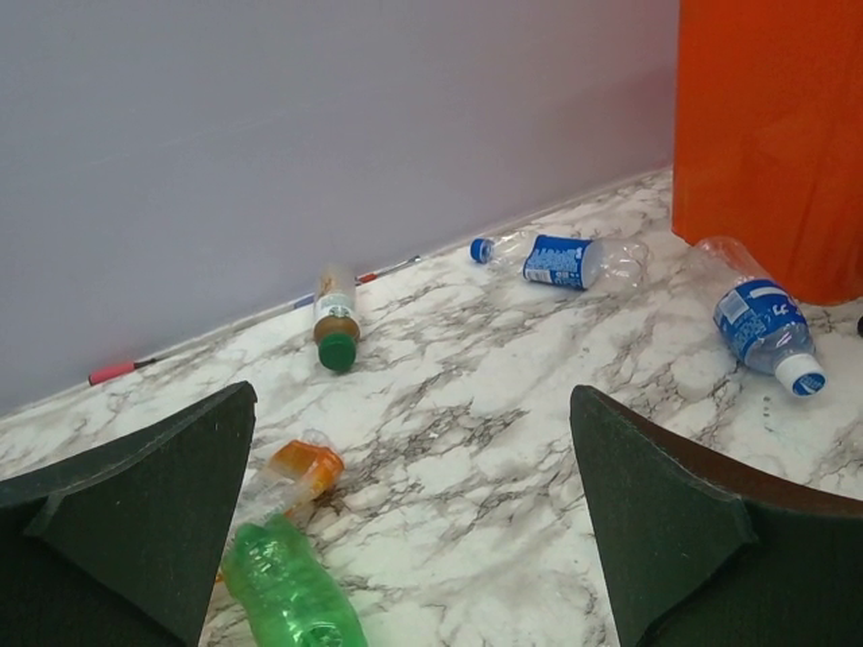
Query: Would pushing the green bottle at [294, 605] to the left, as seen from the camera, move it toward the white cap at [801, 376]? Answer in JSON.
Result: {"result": "no"}
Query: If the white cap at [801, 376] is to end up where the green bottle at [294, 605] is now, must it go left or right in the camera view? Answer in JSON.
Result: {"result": "left"}
